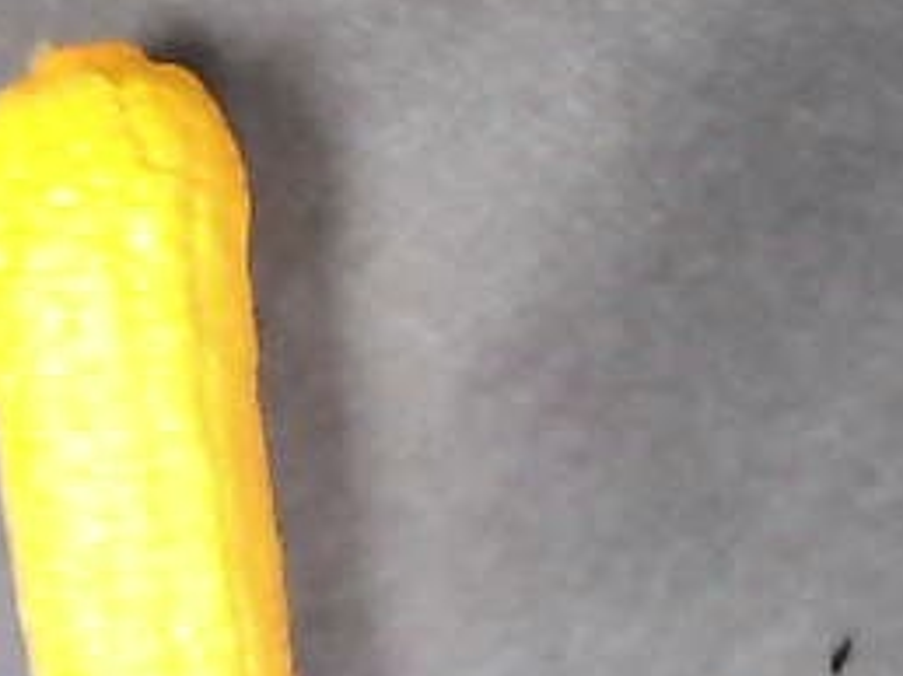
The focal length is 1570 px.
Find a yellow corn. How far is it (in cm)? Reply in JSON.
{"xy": [99, 194], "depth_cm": 21.7}
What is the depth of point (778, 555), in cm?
24.2
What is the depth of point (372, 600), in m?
0.254
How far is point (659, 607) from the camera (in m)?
0.245
